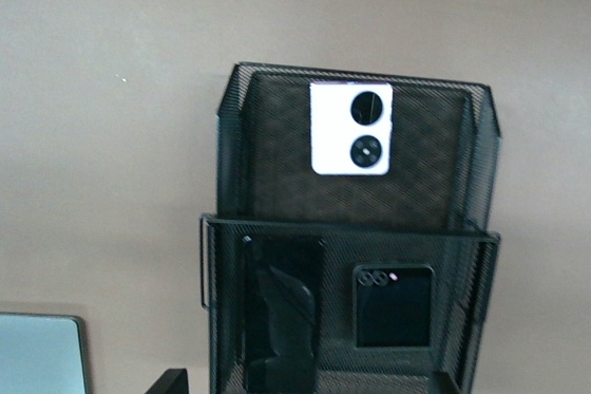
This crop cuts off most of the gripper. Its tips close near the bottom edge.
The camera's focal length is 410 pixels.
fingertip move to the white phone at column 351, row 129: 2 centimeters to the right, 13 centimeters up, 24 centimeters forward
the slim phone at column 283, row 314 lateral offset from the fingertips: 4 centimeters to the left
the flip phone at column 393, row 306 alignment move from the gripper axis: 6 centimeters to the right, 3 centimeters down
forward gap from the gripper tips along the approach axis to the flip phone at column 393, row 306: 20 centimeters
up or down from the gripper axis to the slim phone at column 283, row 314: down
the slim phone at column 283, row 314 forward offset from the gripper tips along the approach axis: 21 centimeters
